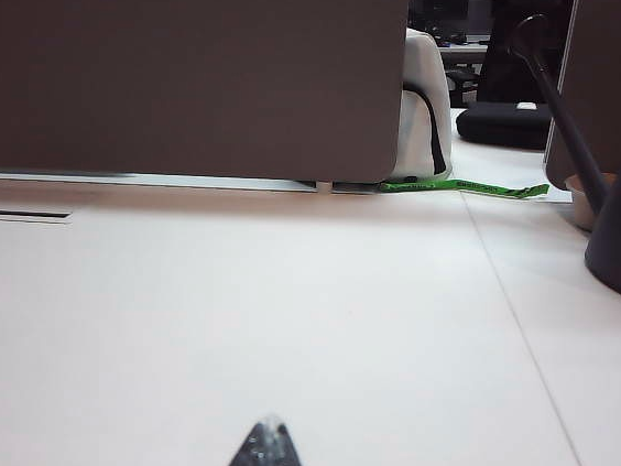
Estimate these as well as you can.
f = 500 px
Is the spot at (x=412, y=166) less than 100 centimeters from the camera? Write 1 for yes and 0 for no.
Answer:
1
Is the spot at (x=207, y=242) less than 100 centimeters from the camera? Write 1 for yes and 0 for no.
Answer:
1
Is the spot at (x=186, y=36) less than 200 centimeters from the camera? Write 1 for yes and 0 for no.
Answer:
1
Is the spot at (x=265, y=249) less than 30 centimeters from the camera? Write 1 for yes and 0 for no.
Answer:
0
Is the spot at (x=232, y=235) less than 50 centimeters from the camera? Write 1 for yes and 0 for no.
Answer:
0
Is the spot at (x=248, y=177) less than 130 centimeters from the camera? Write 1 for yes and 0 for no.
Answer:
1
